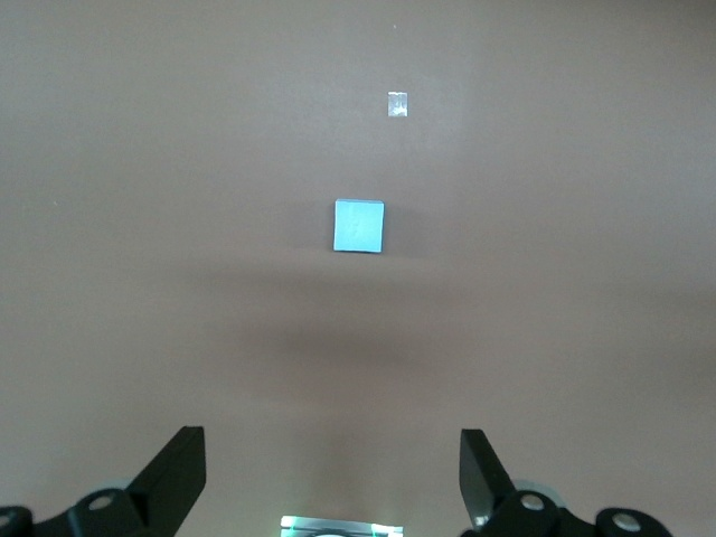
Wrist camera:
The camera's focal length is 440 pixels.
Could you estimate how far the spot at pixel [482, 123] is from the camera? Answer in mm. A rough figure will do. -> 569 mm
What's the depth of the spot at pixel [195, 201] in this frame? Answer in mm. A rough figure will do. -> 583 mm
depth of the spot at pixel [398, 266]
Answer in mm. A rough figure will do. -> 608 mm
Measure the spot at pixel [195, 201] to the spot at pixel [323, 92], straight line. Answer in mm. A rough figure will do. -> 225 mm
